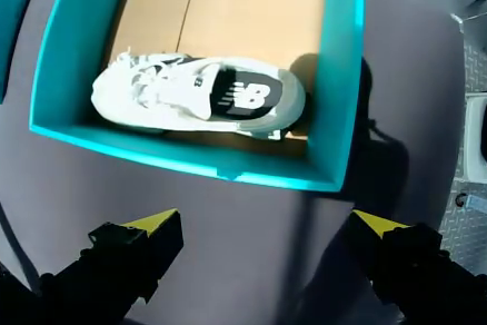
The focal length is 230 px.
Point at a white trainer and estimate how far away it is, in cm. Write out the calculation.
Position in the image: (195, 94)
Edge pixels: (196, 132), (200, 58)
Size in pixels = sqrt((200 - 196)^2 + (132 - 58)^2) = 74 px
True size: about 7.5 cm
Distance from the camera = focal length * true size / size in pixels = 230 * 7.5 / 74 = 23.3 cm
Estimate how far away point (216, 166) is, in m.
0.197
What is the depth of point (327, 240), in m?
0.337
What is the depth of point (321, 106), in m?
0.277
